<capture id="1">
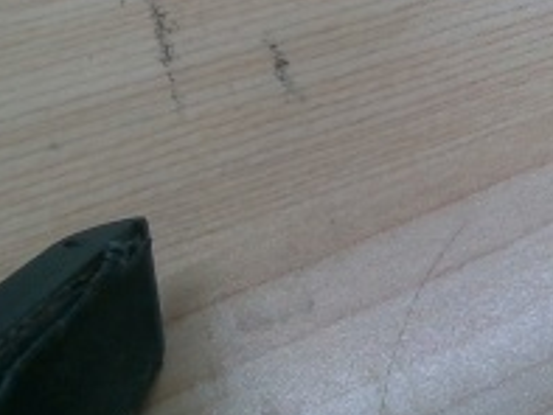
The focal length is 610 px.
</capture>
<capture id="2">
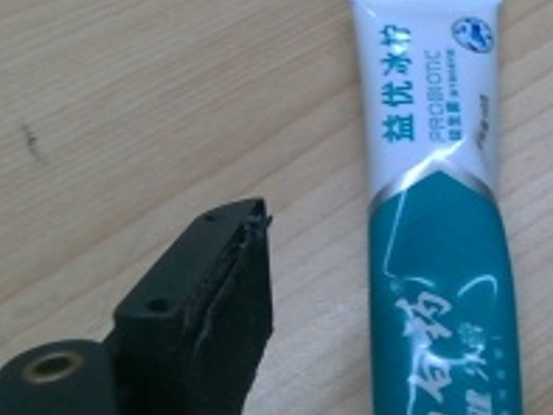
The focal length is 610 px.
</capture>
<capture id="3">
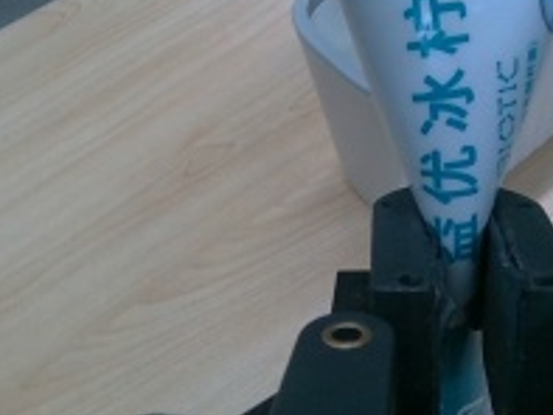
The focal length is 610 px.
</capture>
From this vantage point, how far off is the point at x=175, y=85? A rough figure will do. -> Maybe 38 cm.
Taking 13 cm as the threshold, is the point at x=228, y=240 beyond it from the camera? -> Yes
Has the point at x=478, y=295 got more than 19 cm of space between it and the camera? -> No
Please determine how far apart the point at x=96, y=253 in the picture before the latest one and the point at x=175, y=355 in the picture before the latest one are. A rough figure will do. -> The distance is about 12 cm.
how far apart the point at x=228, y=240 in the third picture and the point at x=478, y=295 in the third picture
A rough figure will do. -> roughly 24 cm
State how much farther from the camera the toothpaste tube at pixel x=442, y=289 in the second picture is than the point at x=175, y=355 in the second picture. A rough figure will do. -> Around 7 cm deeper.
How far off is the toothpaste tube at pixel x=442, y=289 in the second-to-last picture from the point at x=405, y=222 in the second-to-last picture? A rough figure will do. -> Just about 2 cm.
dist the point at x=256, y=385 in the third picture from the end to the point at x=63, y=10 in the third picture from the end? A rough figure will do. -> It's about 9 cm.
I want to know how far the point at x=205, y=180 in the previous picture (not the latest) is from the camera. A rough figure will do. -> The depth is 18 cm.
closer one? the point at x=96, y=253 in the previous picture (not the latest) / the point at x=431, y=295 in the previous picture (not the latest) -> Should be the point at x=431, y=295 in the previous picture (not the latest).
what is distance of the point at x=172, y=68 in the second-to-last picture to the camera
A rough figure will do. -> That's 20 cm.
